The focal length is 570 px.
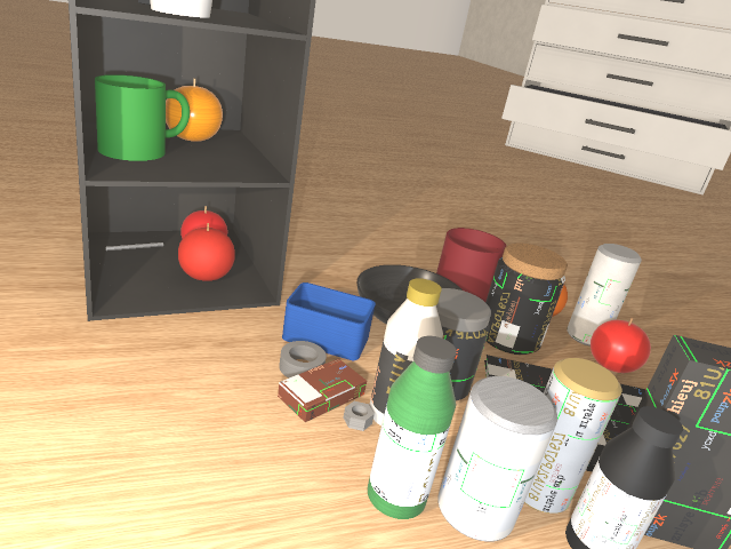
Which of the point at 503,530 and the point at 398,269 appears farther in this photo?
the point at 398,269

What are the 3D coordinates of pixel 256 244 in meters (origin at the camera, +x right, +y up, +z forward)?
(-0.157, 0.043, 0.806)

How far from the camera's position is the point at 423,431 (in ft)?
1.409

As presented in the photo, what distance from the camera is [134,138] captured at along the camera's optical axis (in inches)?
25.04

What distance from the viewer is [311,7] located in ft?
1.916

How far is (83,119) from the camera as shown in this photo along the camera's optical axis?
2.465ft

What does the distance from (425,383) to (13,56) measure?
2.168 metres

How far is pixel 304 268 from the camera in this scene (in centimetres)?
85.2

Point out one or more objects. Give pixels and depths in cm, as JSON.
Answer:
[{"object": "can", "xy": [496, 456], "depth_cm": 42.5}, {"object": "nut", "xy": [359, 415], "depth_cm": 57.6}, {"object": "box", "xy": [321, 389], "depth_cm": 57.1}, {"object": "bottle", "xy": [414, 431], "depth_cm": 43.1}]

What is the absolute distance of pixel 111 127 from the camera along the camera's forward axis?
62.8 cm

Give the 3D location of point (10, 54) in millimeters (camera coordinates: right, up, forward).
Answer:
(-1273, 788, 1976)

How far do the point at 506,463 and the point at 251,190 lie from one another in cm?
53.8

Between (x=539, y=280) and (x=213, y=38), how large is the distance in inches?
21.32

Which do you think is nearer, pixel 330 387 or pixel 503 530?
pixel 503 530

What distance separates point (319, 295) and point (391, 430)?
291 mm

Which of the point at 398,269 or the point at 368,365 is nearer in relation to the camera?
the point at 368,365

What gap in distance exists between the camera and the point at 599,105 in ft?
5.078

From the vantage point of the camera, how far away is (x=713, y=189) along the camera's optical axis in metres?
1.815
